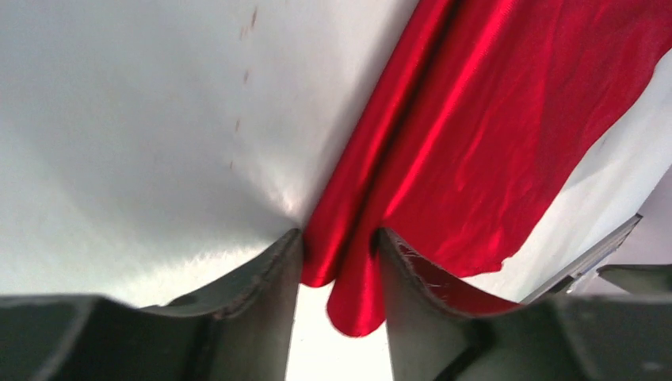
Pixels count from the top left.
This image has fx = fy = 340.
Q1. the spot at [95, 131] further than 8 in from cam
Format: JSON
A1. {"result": false}

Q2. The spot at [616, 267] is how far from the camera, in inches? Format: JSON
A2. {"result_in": 11.3}

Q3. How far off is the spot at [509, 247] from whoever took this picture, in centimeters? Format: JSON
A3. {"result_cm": 28.2}

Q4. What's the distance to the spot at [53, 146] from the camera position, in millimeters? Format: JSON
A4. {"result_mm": 82}

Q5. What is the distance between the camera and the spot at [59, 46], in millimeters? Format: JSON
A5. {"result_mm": 73}

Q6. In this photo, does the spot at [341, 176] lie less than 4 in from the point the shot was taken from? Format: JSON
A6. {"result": false}

